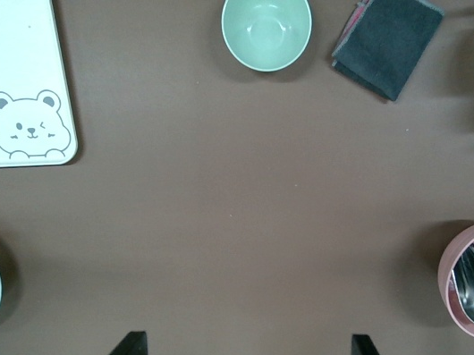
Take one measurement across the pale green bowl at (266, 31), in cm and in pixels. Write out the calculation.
Real size ≈ 11.9 cm
Edges: (224, 35), (309, 35)
Size in pixels = 309 - 224 = 85 px
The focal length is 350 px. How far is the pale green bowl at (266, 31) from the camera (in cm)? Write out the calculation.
Distance = focal length * real size / size in pixels = 350 * 11.9 / 85 = 49.0 cm
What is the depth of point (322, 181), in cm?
56.1
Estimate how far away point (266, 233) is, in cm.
58.0
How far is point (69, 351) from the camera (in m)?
0.627
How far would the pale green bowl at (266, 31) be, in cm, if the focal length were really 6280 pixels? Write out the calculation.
Distance = focal length * real size / size in pixels = 6280 * 11.9 / 85 = 879.2 cm
